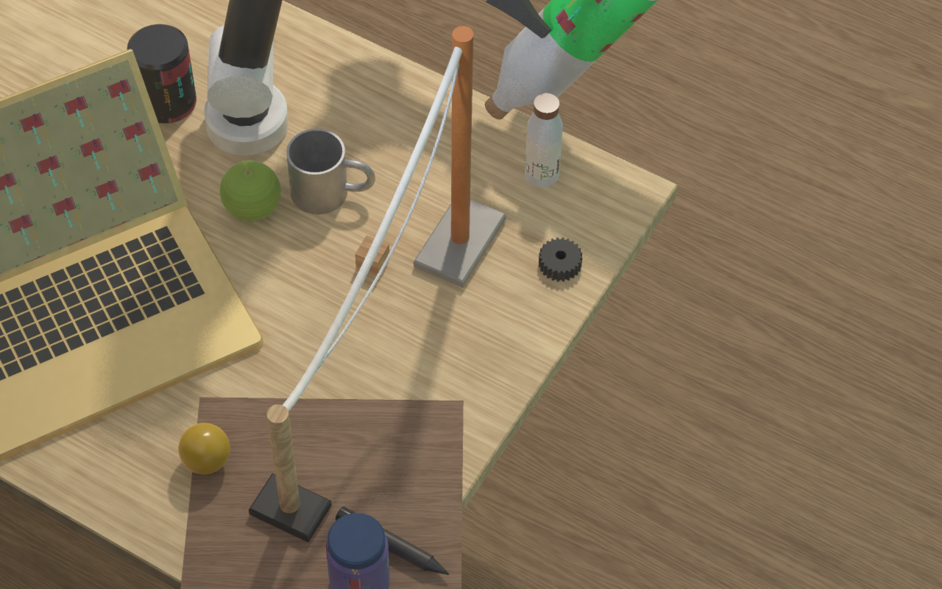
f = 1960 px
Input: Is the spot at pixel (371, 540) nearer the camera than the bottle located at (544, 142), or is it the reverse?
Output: The closer one is the spot at pixel (371, 540).
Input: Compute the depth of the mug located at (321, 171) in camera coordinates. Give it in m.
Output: I'd say 2.32 m.
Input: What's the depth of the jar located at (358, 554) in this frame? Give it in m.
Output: Estimated at 2.01 m.
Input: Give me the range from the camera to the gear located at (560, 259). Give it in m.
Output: Depth: 2.33 m.
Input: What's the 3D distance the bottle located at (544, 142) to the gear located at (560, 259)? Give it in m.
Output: Roughly 0.14 m.
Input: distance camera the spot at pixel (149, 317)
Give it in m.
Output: It's roughly 2.29 m from the lens.
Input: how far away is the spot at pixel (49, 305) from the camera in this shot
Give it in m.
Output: Depth: 2.29 m.
